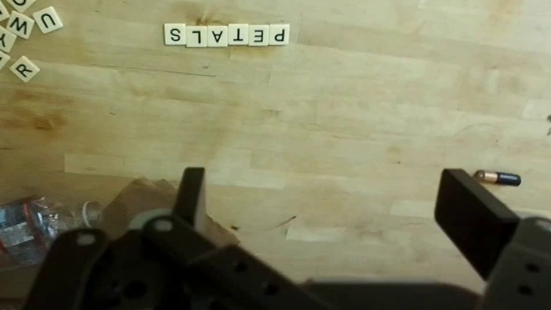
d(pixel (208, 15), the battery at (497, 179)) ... 374 mm
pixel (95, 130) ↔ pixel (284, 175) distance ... 202 mm
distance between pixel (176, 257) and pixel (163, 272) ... 14 mm
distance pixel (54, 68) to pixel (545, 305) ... 397 mm
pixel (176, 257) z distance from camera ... 100 mm
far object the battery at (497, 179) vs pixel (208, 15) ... the battery at (497, 179)
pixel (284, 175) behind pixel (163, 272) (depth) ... 364 mm
